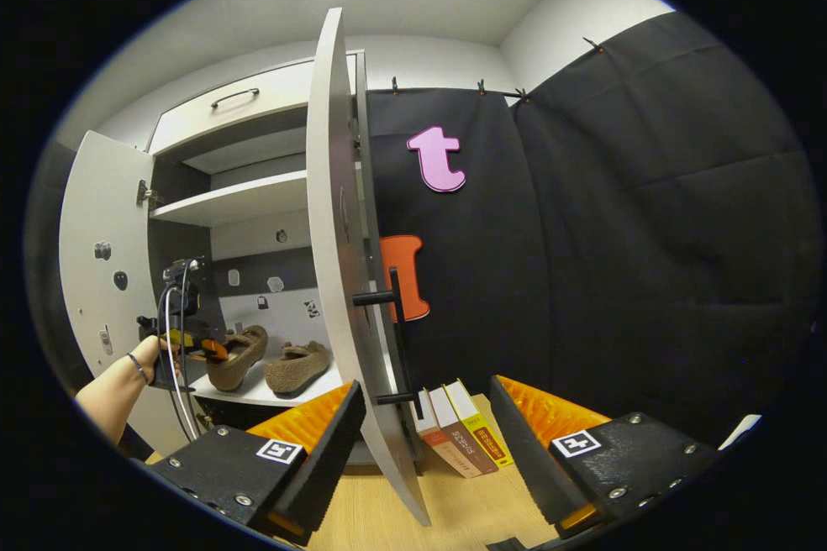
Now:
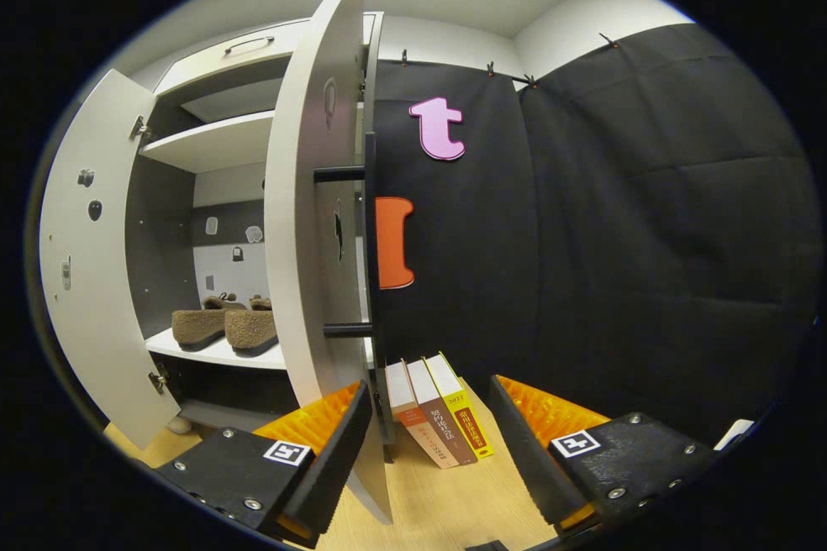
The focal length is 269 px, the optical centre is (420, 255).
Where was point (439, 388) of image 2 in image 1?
[457, 412]
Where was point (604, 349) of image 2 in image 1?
[616, 360]
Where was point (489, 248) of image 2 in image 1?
[499, 273]
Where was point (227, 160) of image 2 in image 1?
[239, 215]
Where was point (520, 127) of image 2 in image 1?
[517, 147]
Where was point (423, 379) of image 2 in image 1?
[443, 405]
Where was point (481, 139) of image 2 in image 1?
[481, 164]
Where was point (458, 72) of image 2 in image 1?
[450, 95]
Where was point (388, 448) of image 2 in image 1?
[418, 463]
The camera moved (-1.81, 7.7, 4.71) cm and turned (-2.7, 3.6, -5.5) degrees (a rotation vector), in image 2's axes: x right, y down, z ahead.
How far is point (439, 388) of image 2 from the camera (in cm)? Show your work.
In image 1: (457, 412)
Lens distortion: too large to triangulate
Estimated depth ≈ 38.3 cm
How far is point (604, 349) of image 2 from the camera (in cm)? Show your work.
In image 1: (616, 360)
Lens distortion: too large to triangulate
Estimated depth ≈ 62.2 cm
